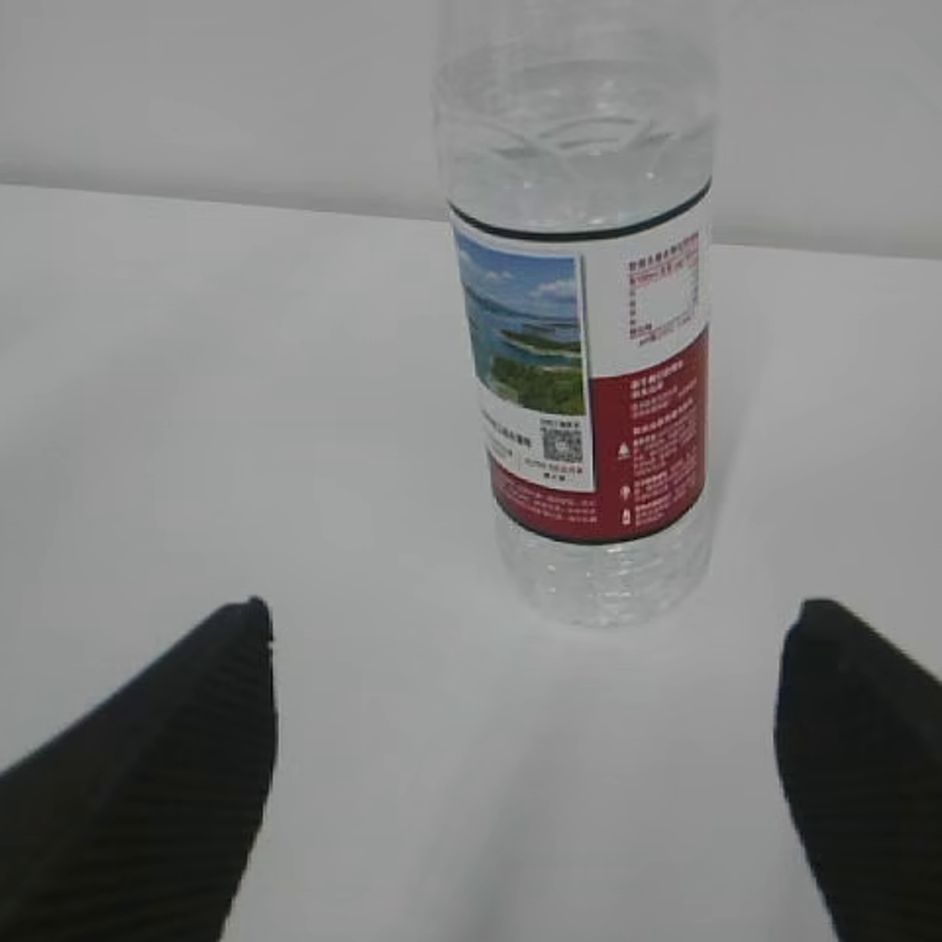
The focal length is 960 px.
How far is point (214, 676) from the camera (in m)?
0.095
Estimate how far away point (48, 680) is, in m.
0.287
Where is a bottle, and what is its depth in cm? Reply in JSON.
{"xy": [574, 103], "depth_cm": 19.9}
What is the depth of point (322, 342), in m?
0.429
